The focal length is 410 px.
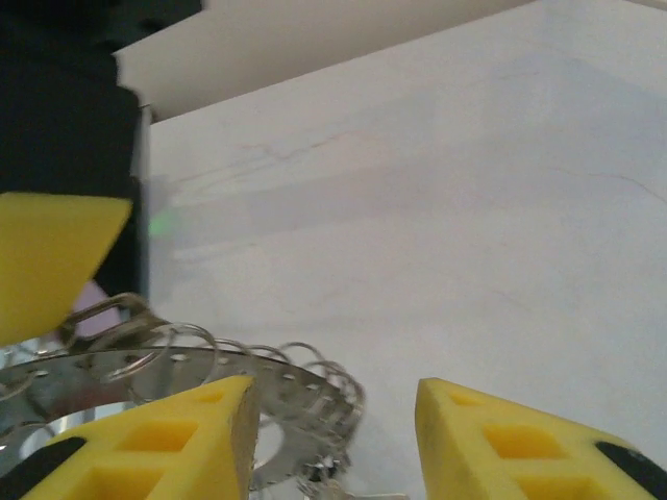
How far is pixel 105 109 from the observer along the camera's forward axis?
0.10 metres

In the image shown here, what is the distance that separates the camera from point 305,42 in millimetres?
634

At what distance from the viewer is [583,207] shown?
0.33m

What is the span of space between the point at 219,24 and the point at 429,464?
64.5cm

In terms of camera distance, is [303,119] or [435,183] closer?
[435,183]

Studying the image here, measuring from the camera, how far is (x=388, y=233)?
345 mm

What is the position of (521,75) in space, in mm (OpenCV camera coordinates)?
(229, -210, 490)

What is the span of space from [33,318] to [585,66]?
580 mm

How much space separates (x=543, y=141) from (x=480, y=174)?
0.08 m

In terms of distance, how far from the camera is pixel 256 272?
1.120ft

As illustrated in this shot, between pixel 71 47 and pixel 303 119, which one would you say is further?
pixel 303 119

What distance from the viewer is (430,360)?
26.0 cm

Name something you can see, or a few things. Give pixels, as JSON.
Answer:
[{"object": "ring", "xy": [208, 370]}]

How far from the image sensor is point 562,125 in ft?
1.33

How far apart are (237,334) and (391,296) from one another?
117 mm

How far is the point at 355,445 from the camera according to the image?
0.23 m

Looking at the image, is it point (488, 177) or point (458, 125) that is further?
point (458, 125)

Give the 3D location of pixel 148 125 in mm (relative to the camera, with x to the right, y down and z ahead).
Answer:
(-263, -179, 585)
